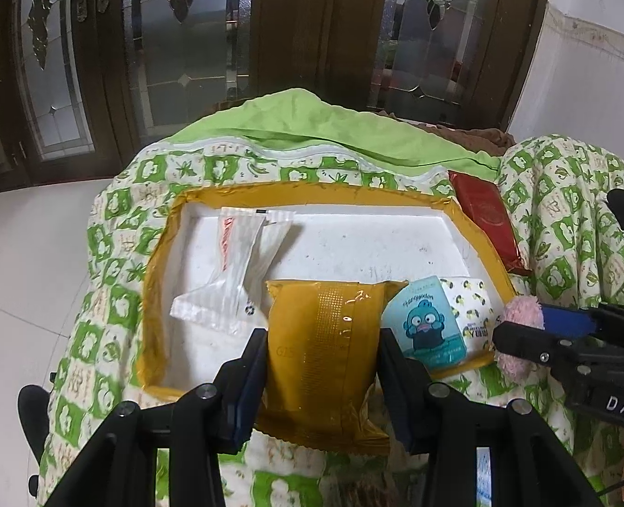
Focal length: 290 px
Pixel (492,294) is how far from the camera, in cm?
Approx. 23 centimeters.
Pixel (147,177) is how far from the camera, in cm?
Approx. 30 centimeters.
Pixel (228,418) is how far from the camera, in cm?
Approx. 7 centimeters.
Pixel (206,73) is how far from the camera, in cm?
Approx. 84 centimeters.
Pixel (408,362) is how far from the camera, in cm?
Approx. 9 centimeters.
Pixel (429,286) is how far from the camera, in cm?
Approx. 22 centimeters.
